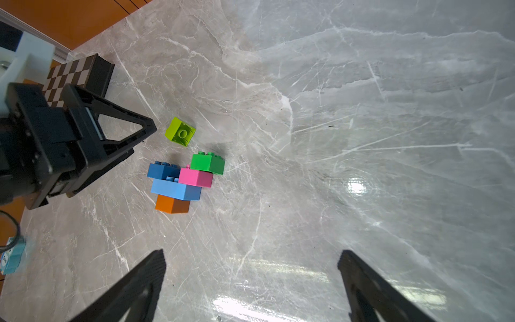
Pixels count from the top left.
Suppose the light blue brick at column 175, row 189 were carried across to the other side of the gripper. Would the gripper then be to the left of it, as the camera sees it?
yes
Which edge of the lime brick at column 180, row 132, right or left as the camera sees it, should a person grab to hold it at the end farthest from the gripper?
left
